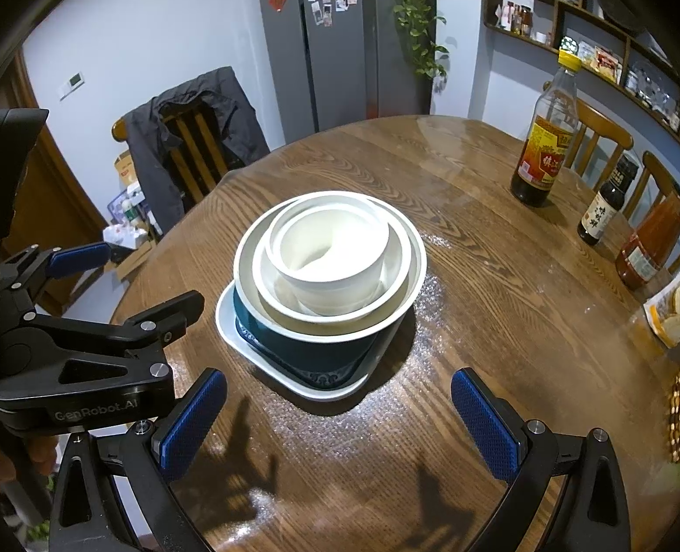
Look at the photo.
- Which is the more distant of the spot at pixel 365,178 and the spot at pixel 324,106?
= spot at pixel 324,106
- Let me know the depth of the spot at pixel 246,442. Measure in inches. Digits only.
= 6.9
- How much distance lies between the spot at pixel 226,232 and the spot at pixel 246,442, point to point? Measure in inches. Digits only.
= 9.6
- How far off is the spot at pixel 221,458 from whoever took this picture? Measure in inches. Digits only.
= 6.5
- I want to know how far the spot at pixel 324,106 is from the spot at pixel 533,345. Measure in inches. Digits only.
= 56.8
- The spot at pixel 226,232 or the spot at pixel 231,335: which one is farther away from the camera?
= spot at pixel 226,232
